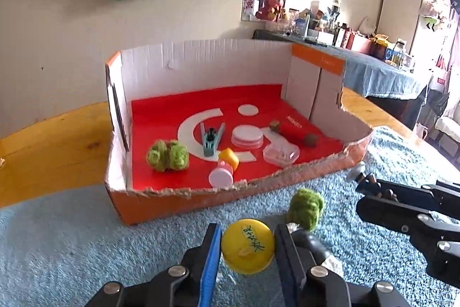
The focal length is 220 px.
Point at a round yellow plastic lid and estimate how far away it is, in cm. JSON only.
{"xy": [247, 250], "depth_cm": 10.9}
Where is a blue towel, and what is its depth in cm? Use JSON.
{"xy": [67, 249], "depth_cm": 13.6}
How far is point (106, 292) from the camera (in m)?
0.061
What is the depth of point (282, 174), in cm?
16.8
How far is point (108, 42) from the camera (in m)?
0.853
